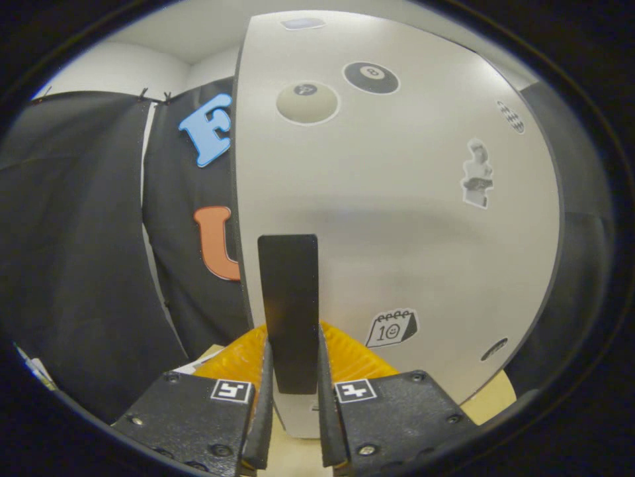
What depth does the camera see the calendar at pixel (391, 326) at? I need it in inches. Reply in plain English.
From where the picture was taken, the calendar at pixel (391, 326) is about 5.9 in away.
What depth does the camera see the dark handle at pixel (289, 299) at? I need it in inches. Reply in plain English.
From where the picture was taken, the dark handle at pixel (289, 299) is about 4.5 in away.
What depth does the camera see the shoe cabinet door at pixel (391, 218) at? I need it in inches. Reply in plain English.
From where the picture was taken, the shoe cabinet door at pixel (391, 218) is about 5.3 in away.
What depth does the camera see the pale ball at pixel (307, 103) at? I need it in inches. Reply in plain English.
From where the picture was taken, the pale ball at pixel (307, 103) is about 4.9 in away.
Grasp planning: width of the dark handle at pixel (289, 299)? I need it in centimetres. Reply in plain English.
Width-wise, the dark handle at pixel (289, 299) comes in at 3.0 cm.
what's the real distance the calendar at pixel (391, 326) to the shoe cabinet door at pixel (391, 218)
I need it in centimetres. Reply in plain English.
As the crow flies, the calendar at pixel (391, 326) to the shoe cabinet door at pixel (391, 218) is 9.6 cm.
